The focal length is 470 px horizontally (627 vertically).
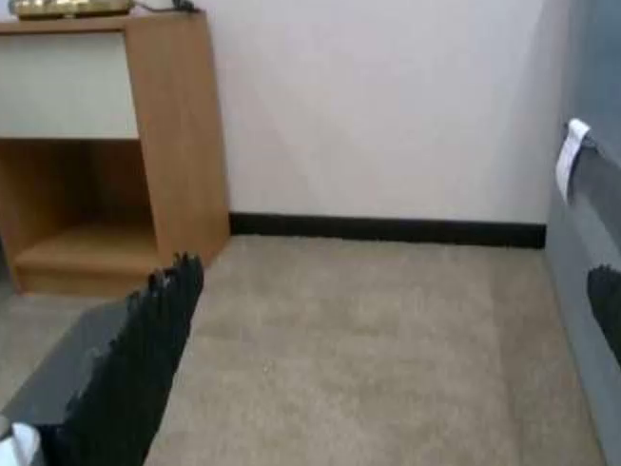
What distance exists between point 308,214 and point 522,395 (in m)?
0.67

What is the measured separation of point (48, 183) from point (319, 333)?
751mm

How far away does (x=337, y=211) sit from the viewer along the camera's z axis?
1224mm

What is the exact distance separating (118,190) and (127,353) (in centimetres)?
134.5

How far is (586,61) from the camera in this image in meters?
0.85

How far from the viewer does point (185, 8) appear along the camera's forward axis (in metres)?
1.13

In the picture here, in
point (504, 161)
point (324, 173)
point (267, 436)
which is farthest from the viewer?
point (324, 173)

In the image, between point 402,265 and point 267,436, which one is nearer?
point 267,436

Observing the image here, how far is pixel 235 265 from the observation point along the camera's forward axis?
116.2 centimetres

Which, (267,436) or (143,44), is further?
(143,44)

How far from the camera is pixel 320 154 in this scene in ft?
3.94

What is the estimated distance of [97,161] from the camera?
1.34 meters

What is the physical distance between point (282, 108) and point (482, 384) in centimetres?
71.3

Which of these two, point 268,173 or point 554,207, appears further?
point 268,173

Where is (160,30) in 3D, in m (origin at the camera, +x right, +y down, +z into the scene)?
(-0.298, -0.304, 0.992)

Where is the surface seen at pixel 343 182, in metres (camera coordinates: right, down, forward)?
(0.090, -0.097, 1.200)

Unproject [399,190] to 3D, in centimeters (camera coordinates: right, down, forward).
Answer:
(22.9, -8.0, 116.5)

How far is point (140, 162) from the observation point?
1304 millimetres

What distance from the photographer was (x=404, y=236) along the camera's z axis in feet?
3.89

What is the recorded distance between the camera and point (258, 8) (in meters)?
1.16

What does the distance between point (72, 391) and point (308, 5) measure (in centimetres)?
112.6

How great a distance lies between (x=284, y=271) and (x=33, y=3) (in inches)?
24.95

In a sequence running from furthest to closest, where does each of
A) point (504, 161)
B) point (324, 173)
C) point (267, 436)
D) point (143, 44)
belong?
point (324, 173), point (504, 161), point (143, 44), point (267, 436)
